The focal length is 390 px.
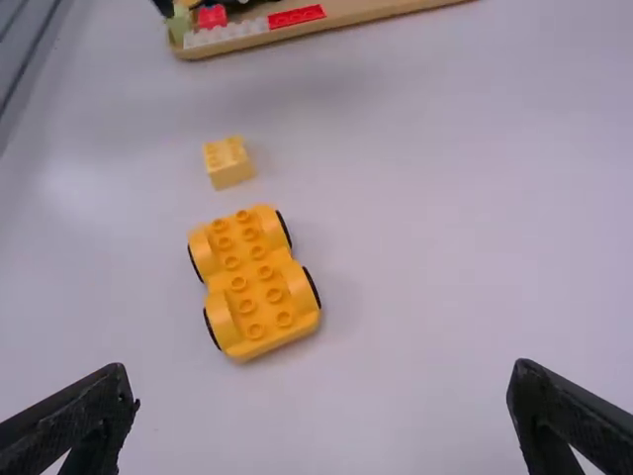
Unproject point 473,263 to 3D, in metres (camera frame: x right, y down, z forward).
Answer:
(0.096, 0.013, 0.238)

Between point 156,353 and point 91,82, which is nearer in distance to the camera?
point 156,353

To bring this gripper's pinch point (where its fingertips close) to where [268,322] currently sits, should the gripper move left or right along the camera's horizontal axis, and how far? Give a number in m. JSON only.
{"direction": "left", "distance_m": 0.027}

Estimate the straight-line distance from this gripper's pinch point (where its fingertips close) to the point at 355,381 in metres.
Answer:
0.12

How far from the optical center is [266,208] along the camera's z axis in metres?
0.24

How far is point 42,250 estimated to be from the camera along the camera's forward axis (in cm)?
28.4

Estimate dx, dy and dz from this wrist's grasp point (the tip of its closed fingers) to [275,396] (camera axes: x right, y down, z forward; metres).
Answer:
(-0.023, 0.046, 0.109)

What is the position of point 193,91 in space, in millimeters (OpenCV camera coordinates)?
(-126, -153, 391)

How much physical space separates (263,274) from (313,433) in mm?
88

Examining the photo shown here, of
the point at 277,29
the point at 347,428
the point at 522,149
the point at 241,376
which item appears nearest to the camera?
the point at 347,428

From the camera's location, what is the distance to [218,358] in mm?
220

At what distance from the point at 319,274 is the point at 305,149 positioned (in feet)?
0.40

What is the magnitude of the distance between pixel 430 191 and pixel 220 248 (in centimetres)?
15.1

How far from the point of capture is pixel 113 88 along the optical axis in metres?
0.41

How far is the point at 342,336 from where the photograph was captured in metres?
0.22

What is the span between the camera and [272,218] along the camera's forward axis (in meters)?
0.24

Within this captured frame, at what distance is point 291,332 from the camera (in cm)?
20.3

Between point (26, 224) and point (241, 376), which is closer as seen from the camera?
point (241, 376)

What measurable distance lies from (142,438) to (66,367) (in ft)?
0.23

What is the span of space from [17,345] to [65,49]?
1.351 feet

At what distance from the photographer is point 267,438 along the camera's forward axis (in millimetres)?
192

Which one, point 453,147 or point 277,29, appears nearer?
point 453,147

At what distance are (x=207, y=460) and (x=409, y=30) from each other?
43.6 cm

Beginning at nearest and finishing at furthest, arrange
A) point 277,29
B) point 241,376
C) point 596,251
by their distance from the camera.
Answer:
point 241,376, point 596,251, point 277,29

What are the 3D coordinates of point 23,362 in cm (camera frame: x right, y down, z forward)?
(-17.7, 7.3, 23.1)

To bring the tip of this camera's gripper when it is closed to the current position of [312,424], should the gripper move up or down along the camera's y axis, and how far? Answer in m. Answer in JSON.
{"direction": "down", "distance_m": 0.056}

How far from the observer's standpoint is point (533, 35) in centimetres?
38.7
